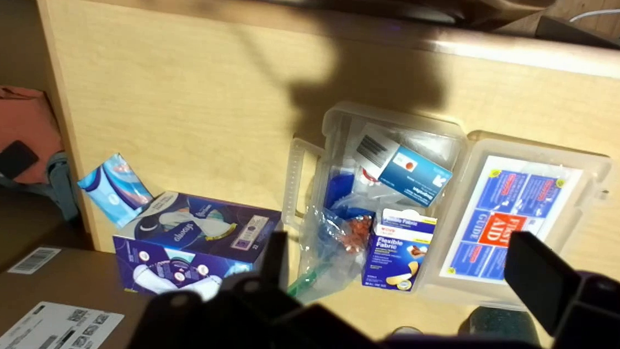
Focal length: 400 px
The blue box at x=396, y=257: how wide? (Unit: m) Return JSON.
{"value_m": 0.081}
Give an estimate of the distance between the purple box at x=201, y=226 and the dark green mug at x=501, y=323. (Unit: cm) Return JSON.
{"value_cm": 46.7}
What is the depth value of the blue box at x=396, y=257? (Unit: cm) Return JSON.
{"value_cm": 54.8}
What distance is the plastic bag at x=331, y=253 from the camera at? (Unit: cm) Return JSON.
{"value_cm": 55.3}
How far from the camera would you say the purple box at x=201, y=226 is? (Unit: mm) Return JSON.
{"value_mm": 573}
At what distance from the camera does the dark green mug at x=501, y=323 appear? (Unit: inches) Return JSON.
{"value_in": 24.1}
